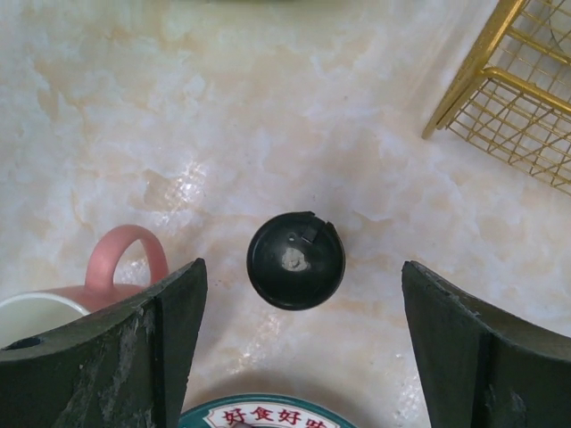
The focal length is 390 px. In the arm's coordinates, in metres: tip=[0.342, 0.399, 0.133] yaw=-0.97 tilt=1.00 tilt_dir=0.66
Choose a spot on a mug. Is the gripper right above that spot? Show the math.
Mug: pixel (28, 314)
Going straight down, the gripper lands at: (306, 269)
Offset right in the image: about -0.134 m
Offset up in the image: about -0.022 m
Image right, in the arm's axes = (cos(yaw), sin(yaw)) = (cos(-0.97), sin(-0.97)) = (0.565, -0.825)
Image up, in the arm's axes = (-sin(yaw), cos(yaw)) = (0.825, 0.565)
Move = offset right * image right + offset up * image up = -0.134 * (0.565, -0.825) + (-0.022) * (0.825, 0.565) = (-0.094, 0.098) m
Goal = tip + move = (0.342, 0.399) + (-0.094, 0.098) = (0.248, 0.497) m
Length of the move = sqrt((-0.094)^2 + 0.098^2) = 0.136 m
Lined up (within 0.02 m)? 0.136 >= 0.02, so no
